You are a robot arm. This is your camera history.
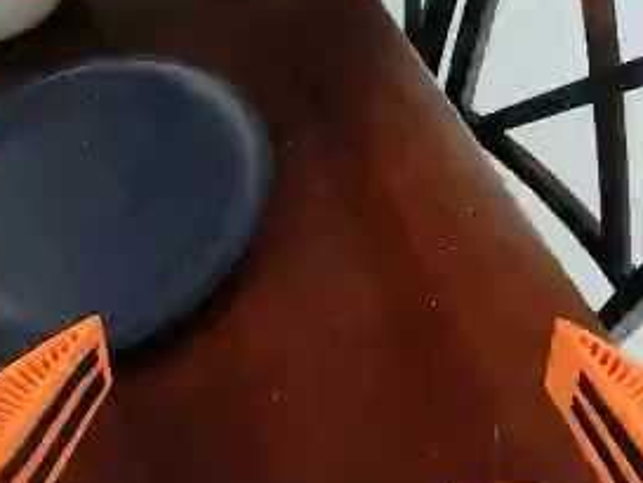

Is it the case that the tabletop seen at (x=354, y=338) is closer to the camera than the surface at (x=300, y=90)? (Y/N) Y
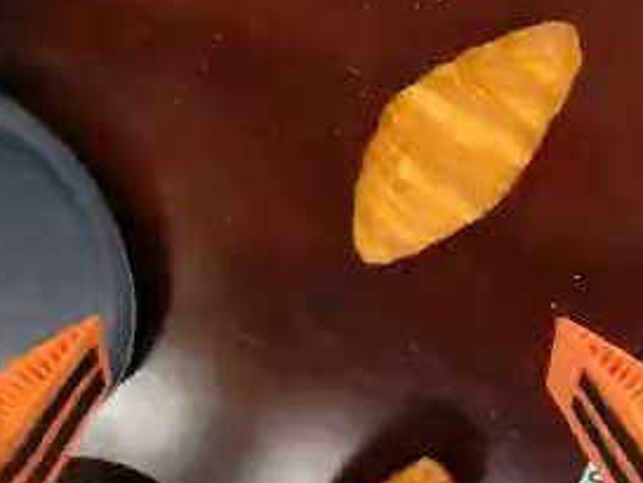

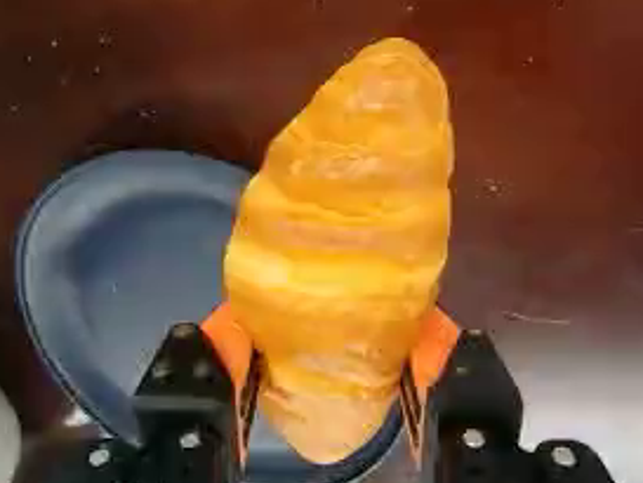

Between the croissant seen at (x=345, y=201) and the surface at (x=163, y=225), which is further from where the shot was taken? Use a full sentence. Checking the surface at (x=163, y=225) against the croissant seen at (x=345, y=201), the farther from the camera turns out to be the surface at (x=163, y=225).
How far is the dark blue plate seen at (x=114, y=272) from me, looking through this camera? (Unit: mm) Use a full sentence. The z-distance from the camera to the dark blue plate seen at (x=114, y=272) is 344 mm.
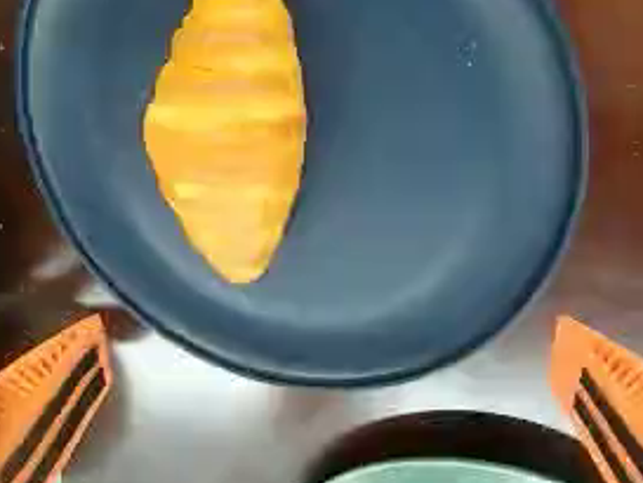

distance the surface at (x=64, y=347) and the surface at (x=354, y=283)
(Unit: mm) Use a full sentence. As the crow flies, the surface at (x=64, y=347) to the surface at (x=354, y=283) is 148 mm.
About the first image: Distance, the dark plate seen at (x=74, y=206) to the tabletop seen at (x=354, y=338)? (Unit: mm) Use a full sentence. The actual distance between the dark plate seen at (x=74, y=206) and the tabletop seen at (x=354, y=338) is close to 208 mm.
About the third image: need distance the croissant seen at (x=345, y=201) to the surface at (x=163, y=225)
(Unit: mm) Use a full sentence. The distance from the croissant seen at (x=345, y=201) to the surface at (x=163, y=225) is 200 mm.
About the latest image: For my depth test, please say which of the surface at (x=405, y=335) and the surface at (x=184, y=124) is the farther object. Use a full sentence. Comparing the surface at (x=405, y=335) with the surface at (x=184, y=124), the object at greater depth is the surface at (x=405, y=335).
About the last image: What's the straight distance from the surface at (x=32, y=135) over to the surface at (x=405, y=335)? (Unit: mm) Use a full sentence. The straight-line distance between the surface at (x=32, y=135) and the surface at (x=405, y=335) is 206 mm.
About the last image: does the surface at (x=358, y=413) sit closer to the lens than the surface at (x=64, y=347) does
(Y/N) N
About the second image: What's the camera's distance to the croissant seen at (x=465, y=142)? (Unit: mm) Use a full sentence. The range from the camera to the croissant seen at (x=465, y=142) is 240 mm.
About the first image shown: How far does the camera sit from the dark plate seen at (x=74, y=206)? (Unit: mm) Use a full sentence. The scene depth at the dark plate seen at (x=74, y=206) is 377 mm.
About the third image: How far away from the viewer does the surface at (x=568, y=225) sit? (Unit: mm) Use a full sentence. The distance between the lens and the surface at (x=568, y=225) is 256 mm.
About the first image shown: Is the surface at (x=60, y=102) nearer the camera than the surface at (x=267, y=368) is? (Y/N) N
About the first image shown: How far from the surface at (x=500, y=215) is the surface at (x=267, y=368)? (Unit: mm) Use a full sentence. Measured in 3D, the distance from the surface at (x=267, y=368) to the surface at (x=500, y=215) is 173 mm.
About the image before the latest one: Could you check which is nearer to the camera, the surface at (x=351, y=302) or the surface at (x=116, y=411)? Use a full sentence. Checking the surface at (x=351, y=302) against the surface at (x=116, y=411), the one with less depth is the surface at (x=351, y=302).
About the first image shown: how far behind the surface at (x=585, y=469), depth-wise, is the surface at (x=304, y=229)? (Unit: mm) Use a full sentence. Depth-wise, the surface at (x=304, y=229) exceeds the surface at (x=585, y=469) by 86 mm.
